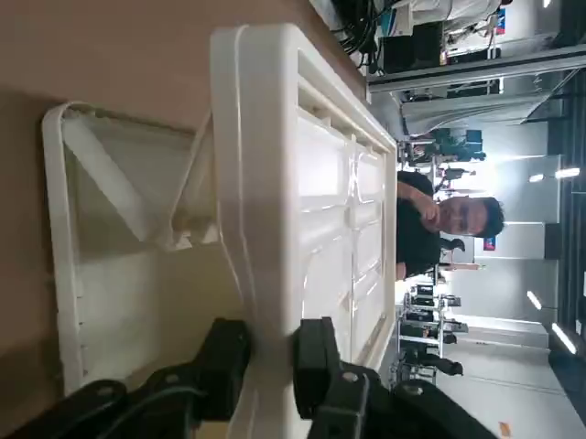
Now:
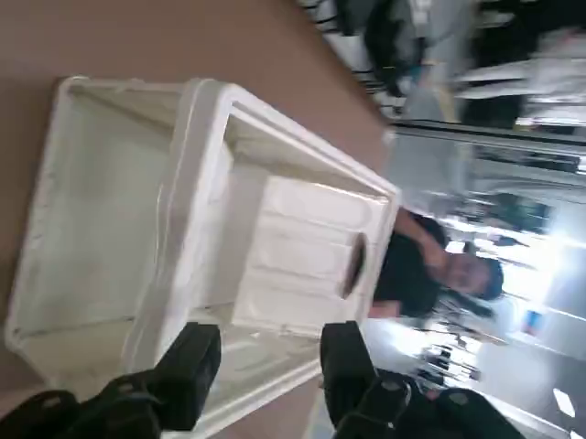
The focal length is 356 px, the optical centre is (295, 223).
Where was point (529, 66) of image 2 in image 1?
[436, 0]
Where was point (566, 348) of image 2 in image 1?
[524, 253]
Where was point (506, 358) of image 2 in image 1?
[478, 278]
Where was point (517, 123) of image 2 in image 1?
[441, 58]
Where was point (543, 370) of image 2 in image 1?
[510, 278]
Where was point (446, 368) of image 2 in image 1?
[431, 304]
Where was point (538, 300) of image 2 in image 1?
hidden
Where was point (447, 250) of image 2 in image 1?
[434, 199]
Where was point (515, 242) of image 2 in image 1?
[463, 172]
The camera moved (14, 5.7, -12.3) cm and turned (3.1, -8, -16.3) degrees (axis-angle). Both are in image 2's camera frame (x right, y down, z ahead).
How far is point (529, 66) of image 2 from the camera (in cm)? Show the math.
Match in image 1: (436, 0)
Lens distortion: small
Without the rotation = (436, 0) rotated by (-3.1, 8, 16.3) degrees = (550, 67)
Shift in x = 550 − 529 = 21 px
Pixels from centre = 550 − 295 = 255 px
Depth = (focal length × move right − pixels from centre × move ahead) / shift = (356 × 14 − 255 × (-12.3)) / 21 = (4984 − (-3136.5)) / 21 = 8120.5 / 21 = 386.7 cm
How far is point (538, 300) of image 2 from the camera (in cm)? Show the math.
Match in image 1: hidden, so can't triangulate
Estimated depth ≈ 575.1 cm
